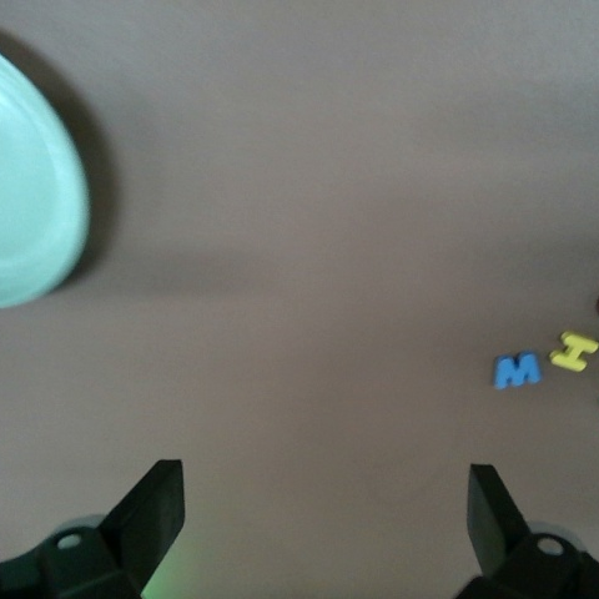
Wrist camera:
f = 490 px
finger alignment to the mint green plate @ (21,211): 237 mm left / 114 mm up.
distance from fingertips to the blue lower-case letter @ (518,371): 304 mm.
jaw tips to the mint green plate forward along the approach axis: 200 mm.
